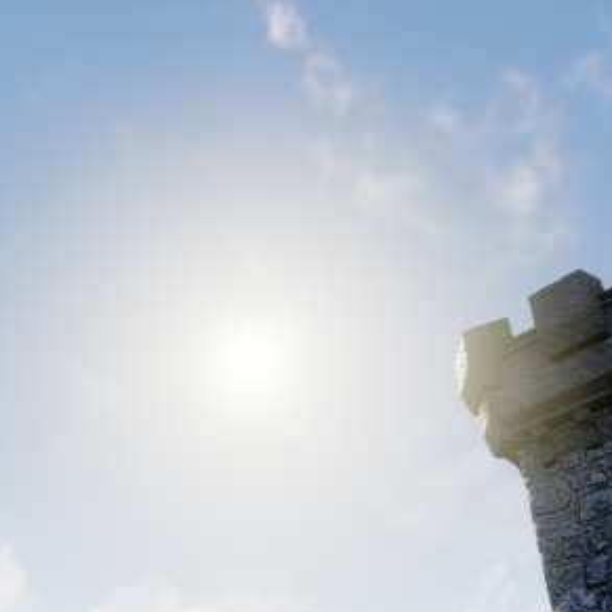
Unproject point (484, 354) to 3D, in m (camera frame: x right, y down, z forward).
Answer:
(4.43, 1.31, 17.46)

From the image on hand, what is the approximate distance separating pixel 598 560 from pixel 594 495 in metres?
1.34

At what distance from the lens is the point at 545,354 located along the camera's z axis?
647 inches

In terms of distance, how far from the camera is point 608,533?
44.9 feet

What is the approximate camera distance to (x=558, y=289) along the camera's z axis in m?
16.5

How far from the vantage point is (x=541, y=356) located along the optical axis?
54.1 ft

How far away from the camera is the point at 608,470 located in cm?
1436

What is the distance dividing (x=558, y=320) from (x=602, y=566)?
5.38m

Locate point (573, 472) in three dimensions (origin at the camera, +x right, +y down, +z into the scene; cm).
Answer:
(567, 366, 1490)

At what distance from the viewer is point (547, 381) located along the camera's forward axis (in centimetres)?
1598

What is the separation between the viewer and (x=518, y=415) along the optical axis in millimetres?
16069

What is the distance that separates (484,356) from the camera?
1741cm

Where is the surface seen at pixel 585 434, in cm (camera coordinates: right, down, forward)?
(596, 285, 1503)

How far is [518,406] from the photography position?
16198 millimetres
